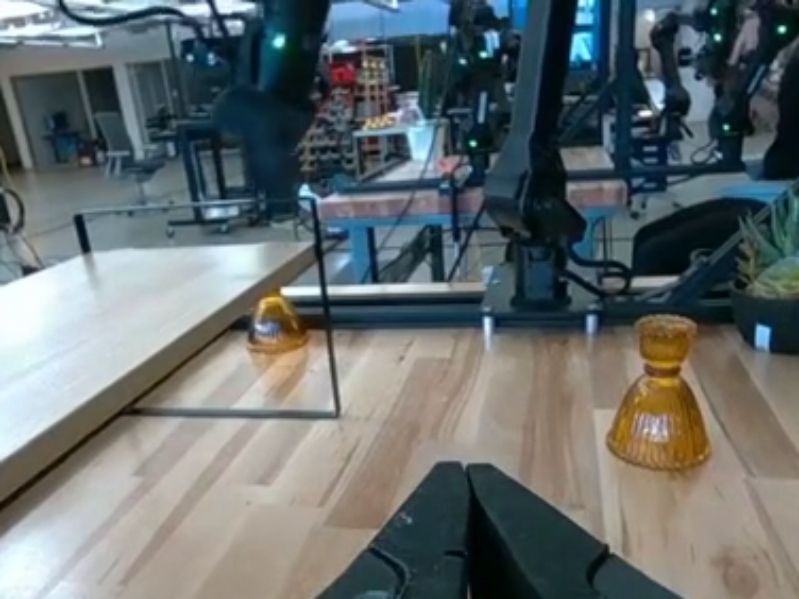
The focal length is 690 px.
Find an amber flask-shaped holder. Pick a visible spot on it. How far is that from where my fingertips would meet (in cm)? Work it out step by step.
Where the fingertips would meet: at (468, 509), depth ~ 11.0 cm
Amber flask-shaped holder: at (657, 436), depth ~ 46.0 cm
Forward = object depth - fingertip depth = 46.0 - 11.0 = 35.0 cm
Right of the fingertips ~ 16.0 cm
Down from the fingertips ~ 1.3 cm
Straight-line distance = sqrt(forward**2 + right**2 + down**2) = sqrt(35.0**2 + 16.0**2 + 1.3**2) = 38.5 cm
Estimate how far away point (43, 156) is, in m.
3.817
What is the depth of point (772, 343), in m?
0.608
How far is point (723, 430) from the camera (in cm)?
49.4
